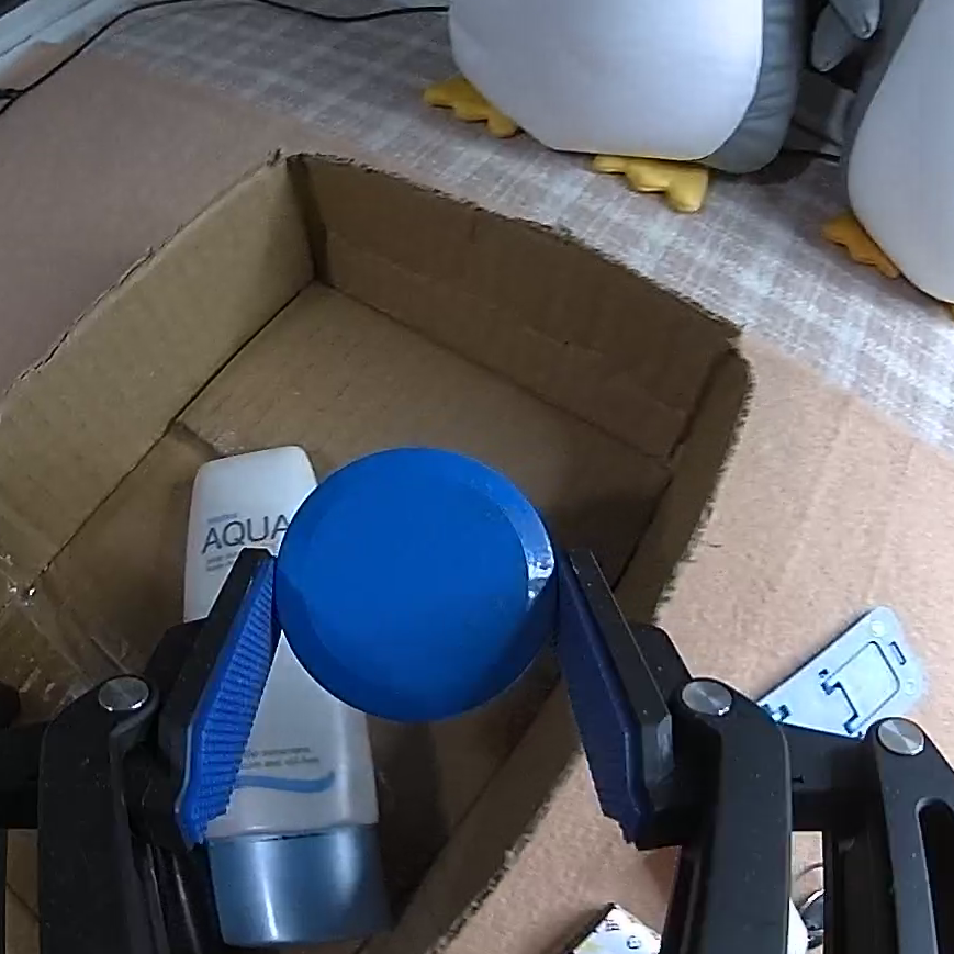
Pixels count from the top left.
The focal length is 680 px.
Prompt: Which way should a virtual pan shift the view, left or right, so that the white AQUA sunscreen tube drifts toward the edge?
Response: right

Prompt: Should the operator aim the camera further left or right to push the white AQUA sunscreen tube out of the frame sooner?
Response: right

